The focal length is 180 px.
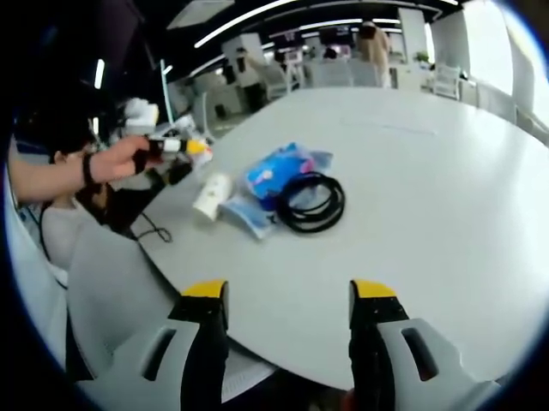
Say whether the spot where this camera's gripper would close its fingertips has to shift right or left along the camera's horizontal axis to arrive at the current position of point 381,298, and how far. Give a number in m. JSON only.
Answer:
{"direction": "right", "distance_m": 0.041}

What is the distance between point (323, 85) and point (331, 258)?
115.6 centimetres

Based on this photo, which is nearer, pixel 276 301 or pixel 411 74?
pixel 276 301

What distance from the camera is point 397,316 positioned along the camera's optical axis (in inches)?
2.32

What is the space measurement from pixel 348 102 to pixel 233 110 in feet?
12.23

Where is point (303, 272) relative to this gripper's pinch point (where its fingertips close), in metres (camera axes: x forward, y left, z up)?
(0.086, -0.015, -0.034)

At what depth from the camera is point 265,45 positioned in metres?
2.75

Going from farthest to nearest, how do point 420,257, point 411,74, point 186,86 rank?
point 186,86 > point 411,74 > point 420,257

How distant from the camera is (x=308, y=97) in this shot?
0.82 metres

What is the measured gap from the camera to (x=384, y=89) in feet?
2.43

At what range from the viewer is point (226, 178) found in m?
0.33

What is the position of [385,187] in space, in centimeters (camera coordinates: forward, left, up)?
(27.5, -17.6, 2.3)

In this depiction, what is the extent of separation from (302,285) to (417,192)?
0.24 meters

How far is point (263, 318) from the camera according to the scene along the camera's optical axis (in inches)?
7.14

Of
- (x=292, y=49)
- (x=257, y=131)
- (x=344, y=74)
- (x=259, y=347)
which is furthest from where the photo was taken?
(x=292, y=49)

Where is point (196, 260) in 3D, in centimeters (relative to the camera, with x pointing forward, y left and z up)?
(26.6, 14.3, -9.9)

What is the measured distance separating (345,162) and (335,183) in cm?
10.3

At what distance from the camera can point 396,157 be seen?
0.32m

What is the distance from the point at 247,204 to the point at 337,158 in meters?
0.21

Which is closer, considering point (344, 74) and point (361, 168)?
point (361, 168)

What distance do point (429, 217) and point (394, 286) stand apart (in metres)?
0.13

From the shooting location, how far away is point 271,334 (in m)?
0.17

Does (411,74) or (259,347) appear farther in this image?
(411,74)

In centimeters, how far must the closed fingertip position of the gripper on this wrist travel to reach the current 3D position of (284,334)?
9.9

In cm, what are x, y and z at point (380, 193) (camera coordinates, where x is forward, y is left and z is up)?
(27.1, -16.2, 1.3)

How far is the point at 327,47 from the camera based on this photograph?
2335mm

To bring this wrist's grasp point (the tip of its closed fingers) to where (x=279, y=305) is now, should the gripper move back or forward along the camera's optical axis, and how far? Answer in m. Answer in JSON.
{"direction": "forward", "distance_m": 0.062}
